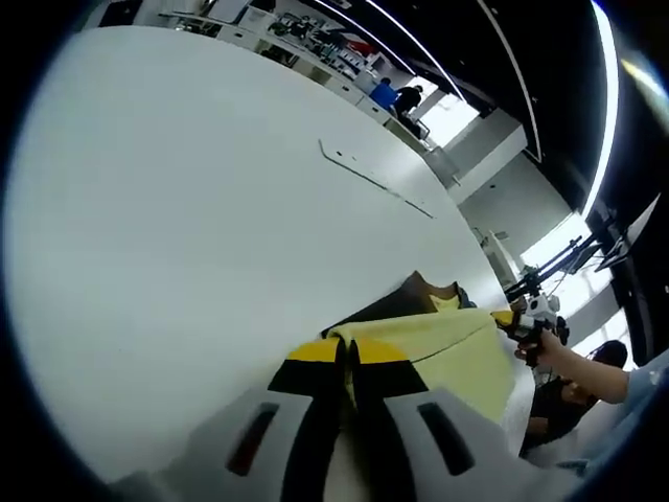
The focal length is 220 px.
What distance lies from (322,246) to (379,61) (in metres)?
5.478

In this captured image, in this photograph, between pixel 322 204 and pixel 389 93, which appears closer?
pixel 322 204

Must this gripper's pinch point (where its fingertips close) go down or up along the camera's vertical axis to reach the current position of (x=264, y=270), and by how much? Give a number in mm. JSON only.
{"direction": "up", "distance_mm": 35}

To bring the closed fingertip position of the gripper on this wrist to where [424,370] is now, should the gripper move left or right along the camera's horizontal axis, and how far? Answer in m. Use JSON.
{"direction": "right", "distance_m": 0.065}

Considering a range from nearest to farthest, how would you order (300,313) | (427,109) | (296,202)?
(300,313) < (296,202) < (427,109)

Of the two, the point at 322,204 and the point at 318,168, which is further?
the point at 318,168

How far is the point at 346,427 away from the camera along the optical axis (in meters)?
0.094

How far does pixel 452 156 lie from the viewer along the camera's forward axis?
387.8 cm

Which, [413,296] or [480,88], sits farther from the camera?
[480,88]

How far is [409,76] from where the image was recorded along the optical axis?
5335mm

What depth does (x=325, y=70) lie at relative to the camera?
1631mm

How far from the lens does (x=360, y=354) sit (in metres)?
0.095

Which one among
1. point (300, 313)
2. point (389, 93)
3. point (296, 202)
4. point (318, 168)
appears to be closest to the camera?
point (300, 313)

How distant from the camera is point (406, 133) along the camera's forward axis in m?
2.478

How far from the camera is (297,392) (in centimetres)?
6.5

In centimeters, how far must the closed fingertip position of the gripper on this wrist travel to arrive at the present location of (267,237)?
8.0

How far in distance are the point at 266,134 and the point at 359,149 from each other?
223 mm

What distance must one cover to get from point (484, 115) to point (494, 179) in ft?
5.336

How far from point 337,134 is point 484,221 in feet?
16.621

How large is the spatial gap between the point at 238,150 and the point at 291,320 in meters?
0.163

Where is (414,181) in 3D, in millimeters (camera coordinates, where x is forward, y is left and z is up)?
(548, -184, 169)

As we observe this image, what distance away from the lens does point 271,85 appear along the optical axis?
13.86 inches

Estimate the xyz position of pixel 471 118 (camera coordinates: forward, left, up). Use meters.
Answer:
(4.147, -3.159, 3.144)

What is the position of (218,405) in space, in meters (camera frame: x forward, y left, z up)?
(0.069, 0.058, -0.074)

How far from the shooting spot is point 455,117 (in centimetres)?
447.3

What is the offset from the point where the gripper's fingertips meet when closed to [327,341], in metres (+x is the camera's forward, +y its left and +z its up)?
(-0.016, 0.006, 0.000)

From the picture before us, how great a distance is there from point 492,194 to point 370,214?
17.469 ft
